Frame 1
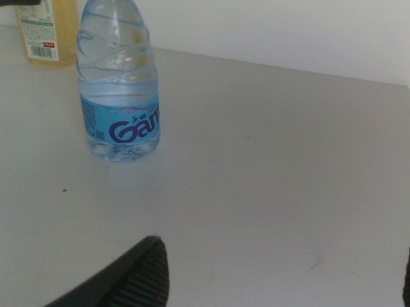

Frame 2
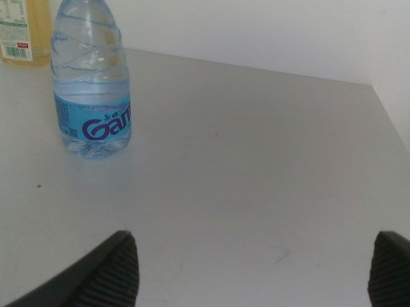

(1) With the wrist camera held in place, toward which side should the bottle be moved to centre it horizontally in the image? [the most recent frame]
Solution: right
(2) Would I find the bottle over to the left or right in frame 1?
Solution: left
